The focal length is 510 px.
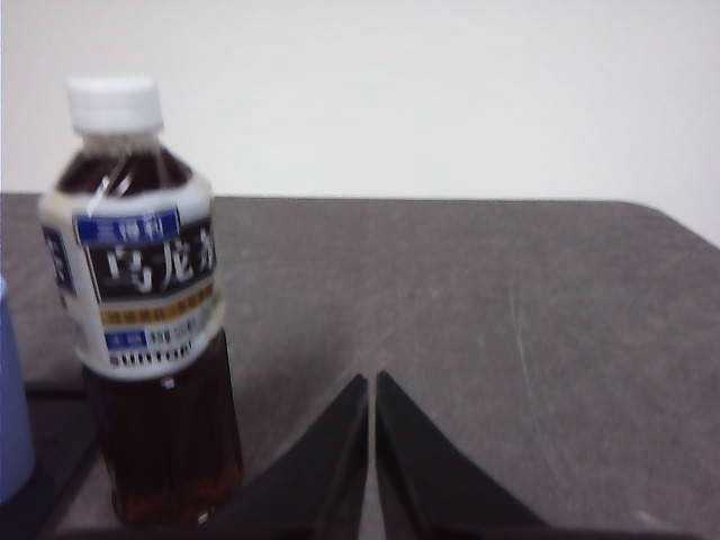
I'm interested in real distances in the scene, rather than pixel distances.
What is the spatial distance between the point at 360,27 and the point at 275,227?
0.898ft

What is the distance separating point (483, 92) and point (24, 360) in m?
0.59

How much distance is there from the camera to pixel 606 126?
0.69 metres

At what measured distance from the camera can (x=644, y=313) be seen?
461 millimetres

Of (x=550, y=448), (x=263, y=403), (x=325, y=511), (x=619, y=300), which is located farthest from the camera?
(x=619, y=300)

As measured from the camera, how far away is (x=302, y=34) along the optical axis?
0.64 metres

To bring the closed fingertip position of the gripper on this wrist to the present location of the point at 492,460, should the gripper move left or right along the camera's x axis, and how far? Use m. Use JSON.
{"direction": "right", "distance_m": 0.071}

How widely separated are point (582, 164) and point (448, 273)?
330 mm

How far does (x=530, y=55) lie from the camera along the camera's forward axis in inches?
25.78

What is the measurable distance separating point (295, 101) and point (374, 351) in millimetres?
415

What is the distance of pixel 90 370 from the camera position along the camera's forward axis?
207 mm

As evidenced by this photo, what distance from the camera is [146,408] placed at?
211 millimetres

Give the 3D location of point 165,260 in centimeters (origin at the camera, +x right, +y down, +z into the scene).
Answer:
(-7.5, -0.3, 18.9)

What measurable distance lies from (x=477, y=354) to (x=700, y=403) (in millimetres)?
153

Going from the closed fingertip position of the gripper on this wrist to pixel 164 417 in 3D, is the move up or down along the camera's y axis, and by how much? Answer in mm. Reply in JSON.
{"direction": "down", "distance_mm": 34}

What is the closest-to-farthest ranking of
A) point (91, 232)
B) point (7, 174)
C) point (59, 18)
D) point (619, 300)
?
point (91, 232), point (619, 300), point (59, 18), point (7, 174)

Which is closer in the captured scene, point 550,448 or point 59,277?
point 59,277

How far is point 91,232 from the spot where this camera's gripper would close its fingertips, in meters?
0.12

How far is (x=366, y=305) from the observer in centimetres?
46.0

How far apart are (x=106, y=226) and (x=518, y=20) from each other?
614 mm

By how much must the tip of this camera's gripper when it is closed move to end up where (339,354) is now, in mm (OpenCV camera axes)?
(-24, 37, 266)

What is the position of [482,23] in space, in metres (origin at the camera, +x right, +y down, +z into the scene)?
(0.141, -0.307, 0.638)

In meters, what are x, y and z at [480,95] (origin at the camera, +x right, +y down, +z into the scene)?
(0.148, -0.231, 0.676)

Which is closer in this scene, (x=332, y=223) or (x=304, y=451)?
(x=304, y=451)

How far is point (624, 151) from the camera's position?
0.71 metres

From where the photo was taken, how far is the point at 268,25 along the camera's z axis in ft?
2.09

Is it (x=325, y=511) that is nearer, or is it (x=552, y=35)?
(x=325, y=511)
